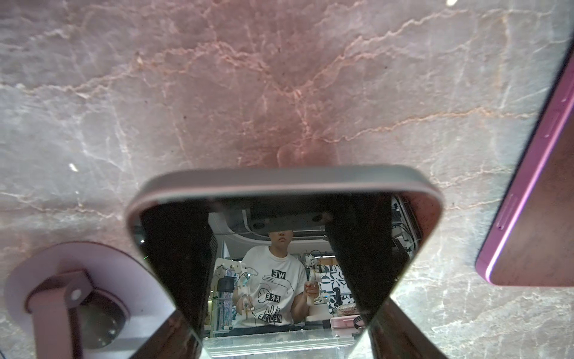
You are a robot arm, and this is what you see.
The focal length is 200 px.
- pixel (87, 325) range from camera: 10 centimeters
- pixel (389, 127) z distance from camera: 9 centimeters
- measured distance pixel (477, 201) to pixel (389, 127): 7 centimeters
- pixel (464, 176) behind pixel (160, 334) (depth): 4 centimeters
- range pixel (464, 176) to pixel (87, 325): 21 centimeters
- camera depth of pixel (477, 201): 11 centimeters
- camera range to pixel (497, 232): 11 centimeters
